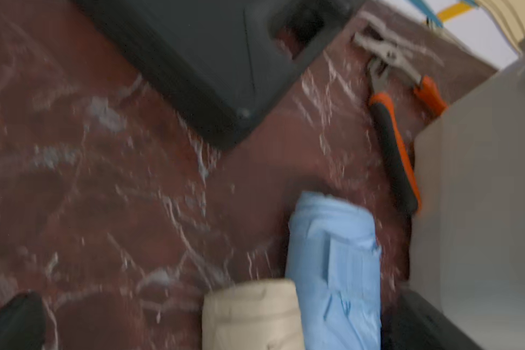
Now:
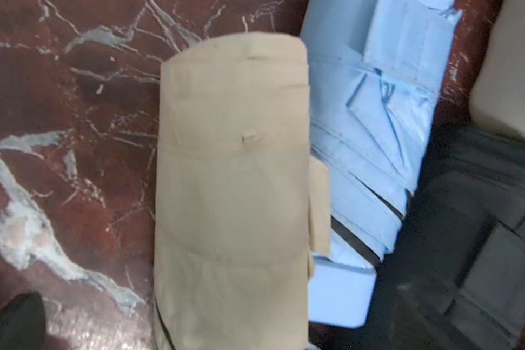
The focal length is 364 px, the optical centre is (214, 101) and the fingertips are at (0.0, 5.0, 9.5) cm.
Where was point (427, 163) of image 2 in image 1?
out of view
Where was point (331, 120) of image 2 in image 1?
[315, 330]
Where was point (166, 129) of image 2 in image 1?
[210, 347]
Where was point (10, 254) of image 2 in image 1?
out of view
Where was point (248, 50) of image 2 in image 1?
[265, 292]
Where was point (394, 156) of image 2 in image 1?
out of view
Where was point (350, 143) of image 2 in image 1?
[329, 346]
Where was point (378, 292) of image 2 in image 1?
out of view
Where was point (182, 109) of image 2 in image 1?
[222, 333]
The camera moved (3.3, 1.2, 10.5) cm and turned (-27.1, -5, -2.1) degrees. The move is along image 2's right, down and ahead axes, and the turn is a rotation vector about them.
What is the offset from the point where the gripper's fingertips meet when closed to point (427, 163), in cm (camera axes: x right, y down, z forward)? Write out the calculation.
Match in image 1: out of view, so can't triangulate
Depth by eye ≈ 17.0 cm
Right of the camera ≈ 10.0 cm
Down from the camera ≈ 2.7 cm
From the fingertips = (right, down, depth) - fingertips = (10.0, 2.7, 17.0) - (0.0, 5.0, 9.5) = (10.0, -2.3, 7.5) cm
Is that point where the fingertips would close? no
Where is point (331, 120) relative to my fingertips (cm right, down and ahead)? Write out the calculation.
Match in image 1: (315, 330)
Lens distortion: small, but non-square pixels can throw off triangulation
Depth by eye ≈ 13.8 cm
Right of the camera = (x - centre x) * depth / focal length = (331 - 214) * 13.8 / 364 = 4.4 cm
Down from the camera = (y - centre y) * depth / focal length = (120 - 101) * 13.8 / 364 = 0.7 cm
From the fingertips = (right, down, depth) - fingertips = (4.4, 0.7, 13.8) - (0.0, 5.0, 9.5) = (4.4, -4.3, 4.3) cm
Is that point where the fingertips would close? no
